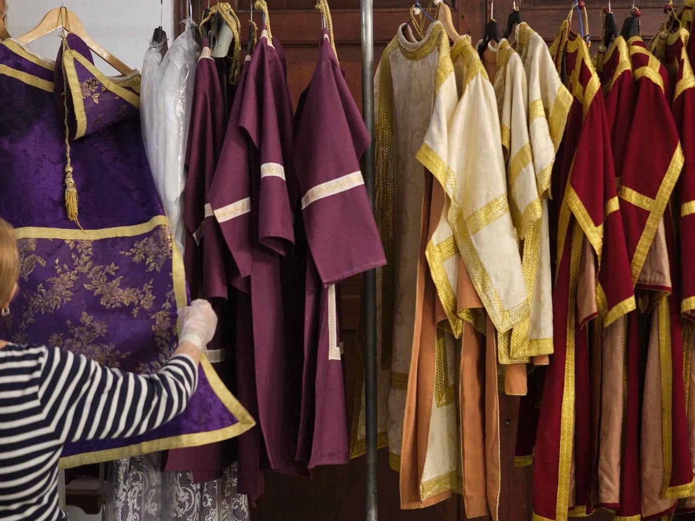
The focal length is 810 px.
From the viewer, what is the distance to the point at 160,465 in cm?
186

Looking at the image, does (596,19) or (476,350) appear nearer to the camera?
(476,350)

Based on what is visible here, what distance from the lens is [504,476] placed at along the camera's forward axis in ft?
8.88

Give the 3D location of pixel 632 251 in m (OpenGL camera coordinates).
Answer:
(0.62, 0.02, -1.80)

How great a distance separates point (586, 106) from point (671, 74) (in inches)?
10.2

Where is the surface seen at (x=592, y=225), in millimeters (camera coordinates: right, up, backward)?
(525, 74, -1761)

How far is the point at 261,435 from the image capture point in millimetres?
1841

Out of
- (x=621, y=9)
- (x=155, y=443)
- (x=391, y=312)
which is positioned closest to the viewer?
(x=155, y=443)

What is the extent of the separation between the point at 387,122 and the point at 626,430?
0.92m

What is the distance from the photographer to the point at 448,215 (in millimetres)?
1758

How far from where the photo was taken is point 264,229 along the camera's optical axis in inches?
66.4

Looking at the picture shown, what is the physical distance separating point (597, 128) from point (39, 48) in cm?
187

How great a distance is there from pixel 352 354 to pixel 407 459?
3.05 ft

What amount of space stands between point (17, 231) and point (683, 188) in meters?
1.46

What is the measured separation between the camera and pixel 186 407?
5.56ft

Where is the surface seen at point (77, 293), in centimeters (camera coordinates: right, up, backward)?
(-60, -7, -179)

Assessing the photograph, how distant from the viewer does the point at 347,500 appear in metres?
2.78

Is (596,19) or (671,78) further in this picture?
(596,19)

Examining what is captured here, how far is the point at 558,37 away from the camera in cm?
204

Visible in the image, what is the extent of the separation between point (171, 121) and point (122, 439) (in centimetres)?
71

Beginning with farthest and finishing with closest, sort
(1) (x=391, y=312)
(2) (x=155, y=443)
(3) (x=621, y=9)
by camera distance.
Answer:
(3) (x=621, y=9) > (1) (x=391, y=312) > (2) (x=155, y=443)

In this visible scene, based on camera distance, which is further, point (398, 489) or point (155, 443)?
point (398, 489)

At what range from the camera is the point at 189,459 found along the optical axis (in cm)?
181
